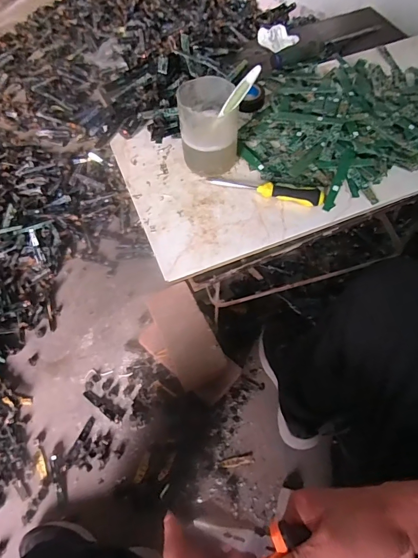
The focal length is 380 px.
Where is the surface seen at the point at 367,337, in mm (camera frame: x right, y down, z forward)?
(179, 66, 432)

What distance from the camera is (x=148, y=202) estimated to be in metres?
0.502

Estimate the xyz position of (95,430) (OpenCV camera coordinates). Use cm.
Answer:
(-22.9, 30.5, 76.9)

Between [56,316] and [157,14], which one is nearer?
[56,316]

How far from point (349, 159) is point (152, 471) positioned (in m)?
0.642

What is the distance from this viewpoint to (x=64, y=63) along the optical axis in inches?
48.09

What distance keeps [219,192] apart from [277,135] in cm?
12.4

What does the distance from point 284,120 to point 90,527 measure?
77.2cm

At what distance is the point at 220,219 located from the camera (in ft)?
1.609

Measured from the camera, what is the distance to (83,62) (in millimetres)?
1238

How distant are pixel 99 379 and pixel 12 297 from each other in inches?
11.37

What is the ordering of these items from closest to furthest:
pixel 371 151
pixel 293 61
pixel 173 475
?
pixel 371 151 → pixel 293 61 → pixel 173 475

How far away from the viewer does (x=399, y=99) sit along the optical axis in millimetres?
544

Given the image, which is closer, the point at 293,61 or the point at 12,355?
the point at 293,61

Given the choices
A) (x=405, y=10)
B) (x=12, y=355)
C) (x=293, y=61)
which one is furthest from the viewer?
(x=405, y=10)

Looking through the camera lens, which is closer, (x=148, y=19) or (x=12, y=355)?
(x=12, y=355)

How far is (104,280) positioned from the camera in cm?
95.0

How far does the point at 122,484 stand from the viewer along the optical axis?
28.94 inches

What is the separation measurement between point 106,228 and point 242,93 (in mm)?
666

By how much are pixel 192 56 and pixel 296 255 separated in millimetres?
501

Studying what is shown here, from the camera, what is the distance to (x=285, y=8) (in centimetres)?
121.5

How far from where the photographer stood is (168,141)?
0.549 meters

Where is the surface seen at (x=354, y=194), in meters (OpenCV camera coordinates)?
(0.193, -0.112, 0.507)
